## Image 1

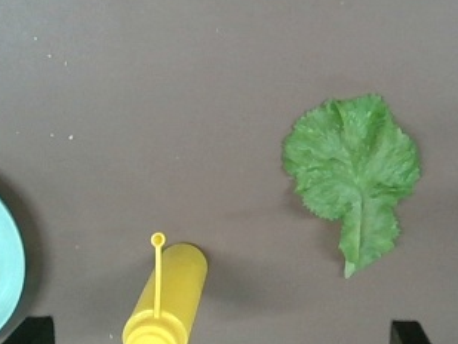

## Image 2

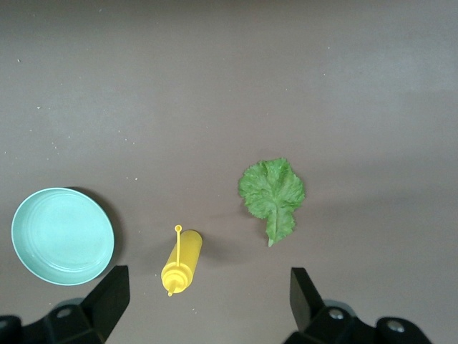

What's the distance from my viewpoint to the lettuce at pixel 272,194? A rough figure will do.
52 cm
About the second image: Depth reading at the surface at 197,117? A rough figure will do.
51 cm
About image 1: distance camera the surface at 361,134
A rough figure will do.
51 cm
